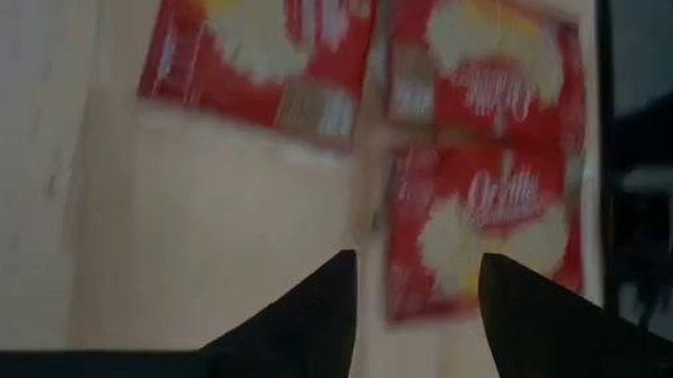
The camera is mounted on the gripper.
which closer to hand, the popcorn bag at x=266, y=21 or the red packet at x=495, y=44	the popcorn bag
